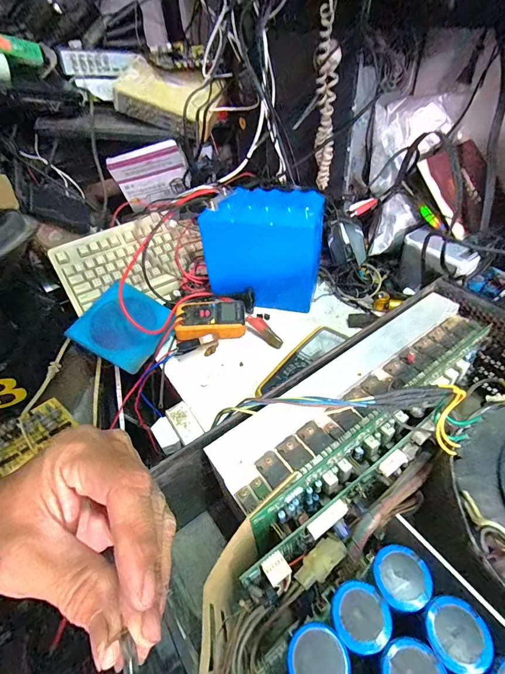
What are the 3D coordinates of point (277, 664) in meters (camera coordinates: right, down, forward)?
(0.020, 0.258, 0.269)

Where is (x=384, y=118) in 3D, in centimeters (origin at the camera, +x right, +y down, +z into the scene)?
(22.2, -36.8, 57.7)

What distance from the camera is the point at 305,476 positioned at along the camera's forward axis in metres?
0.272

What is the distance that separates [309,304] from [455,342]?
0.266 metres

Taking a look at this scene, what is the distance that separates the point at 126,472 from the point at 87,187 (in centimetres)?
80.5

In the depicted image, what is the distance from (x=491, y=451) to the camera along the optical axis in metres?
0.271

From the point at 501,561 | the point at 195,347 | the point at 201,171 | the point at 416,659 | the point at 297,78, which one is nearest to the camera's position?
the point at 416,659

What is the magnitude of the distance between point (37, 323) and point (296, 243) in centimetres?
47.0

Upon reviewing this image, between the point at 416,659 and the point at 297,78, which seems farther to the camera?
the point at 297,78

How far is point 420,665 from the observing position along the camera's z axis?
187mm

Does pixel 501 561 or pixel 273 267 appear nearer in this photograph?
pixel 501 561

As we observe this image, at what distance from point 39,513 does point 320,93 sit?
2.076 feet

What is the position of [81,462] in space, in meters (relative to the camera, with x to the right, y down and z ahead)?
(-0.085, 0.063, 0.171)

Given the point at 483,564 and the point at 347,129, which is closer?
the point at 483,564

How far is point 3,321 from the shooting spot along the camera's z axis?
1.751 feet

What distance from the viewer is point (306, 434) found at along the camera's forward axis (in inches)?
11.77

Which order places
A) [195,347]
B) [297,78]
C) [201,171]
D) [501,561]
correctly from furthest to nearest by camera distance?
[201,171] > [297,78] > [195,347] > [501,561]

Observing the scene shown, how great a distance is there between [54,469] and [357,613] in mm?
194

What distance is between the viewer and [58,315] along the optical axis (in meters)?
0.641

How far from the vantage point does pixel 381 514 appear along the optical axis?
272 millimetres

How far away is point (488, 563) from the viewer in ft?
0.751

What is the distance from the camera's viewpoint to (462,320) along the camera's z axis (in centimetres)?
37.7

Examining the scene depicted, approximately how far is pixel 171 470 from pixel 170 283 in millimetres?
430
